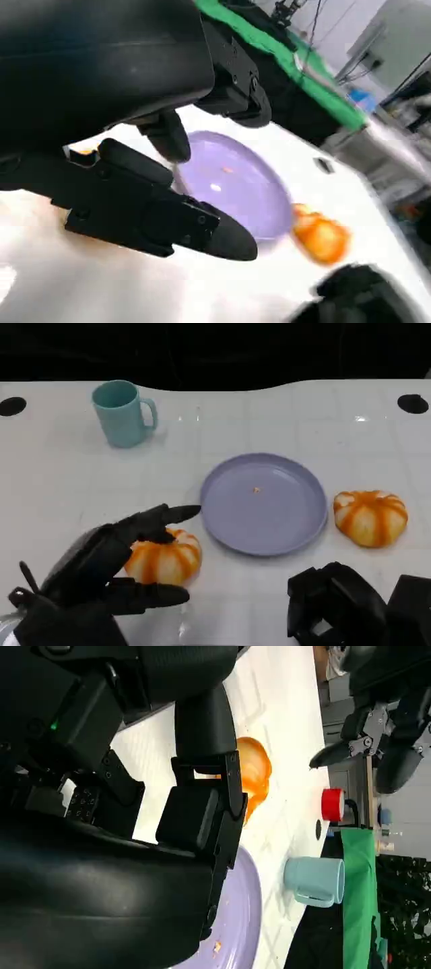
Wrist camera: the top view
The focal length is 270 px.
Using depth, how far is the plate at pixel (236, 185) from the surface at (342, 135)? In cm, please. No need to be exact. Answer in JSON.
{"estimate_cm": 77}
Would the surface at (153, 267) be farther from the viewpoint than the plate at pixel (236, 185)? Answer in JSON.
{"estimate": false}
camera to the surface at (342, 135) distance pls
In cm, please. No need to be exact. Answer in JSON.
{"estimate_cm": 102}
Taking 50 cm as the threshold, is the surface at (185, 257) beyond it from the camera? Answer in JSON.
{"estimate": false}
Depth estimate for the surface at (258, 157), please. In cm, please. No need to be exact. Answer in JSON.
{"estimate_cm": 46}
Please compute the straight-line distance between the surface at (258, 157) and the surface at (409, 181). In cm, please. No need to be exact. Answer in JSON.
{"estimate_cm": 234}
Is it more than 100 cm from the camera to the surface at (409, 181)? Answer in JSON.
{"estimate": true}
